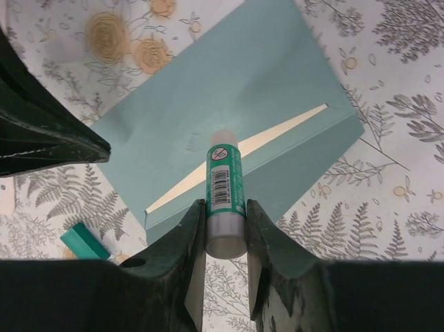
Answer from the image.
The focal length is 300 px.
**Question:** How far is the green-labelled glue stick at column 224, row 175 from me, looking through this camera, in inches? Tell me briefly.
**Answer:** Somewhere near 5.8 inches.

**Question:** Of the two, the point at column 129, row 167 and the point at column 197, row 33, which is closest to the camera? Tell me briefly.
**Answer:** The nearer one is the point at column 197, row 33.

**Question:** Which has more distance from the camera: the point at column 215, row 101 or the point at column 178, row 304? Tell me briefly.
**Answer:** It would be the point at column 215, row 101.

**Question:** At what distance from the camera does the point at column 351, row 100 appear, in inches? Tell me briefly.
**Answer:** Depth: 8.6 inches.

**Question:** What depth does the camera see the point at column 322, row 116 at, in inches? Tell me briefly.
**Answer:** 8.9 inches.

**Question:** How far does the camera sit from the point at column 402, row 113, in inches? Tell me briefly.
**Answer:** 8.4 inches, roughly.

